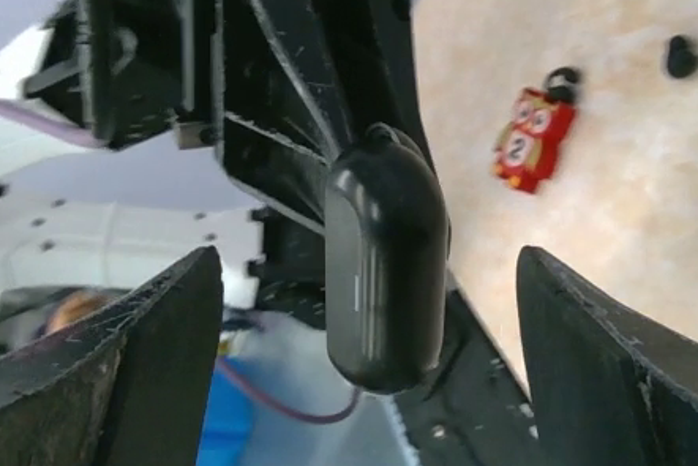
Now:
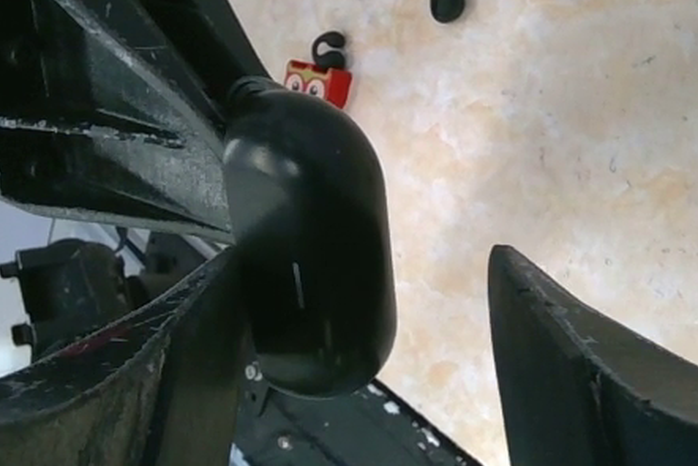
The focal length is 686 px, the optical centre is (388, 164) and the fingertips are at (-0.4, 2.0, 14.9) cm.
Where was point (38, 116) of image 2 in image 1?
[252, 116]
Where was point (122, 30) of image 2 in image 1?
[304, 68]
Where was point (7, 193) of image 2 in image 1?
[225, 166]
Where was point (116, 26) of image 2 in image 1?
[300, 63]
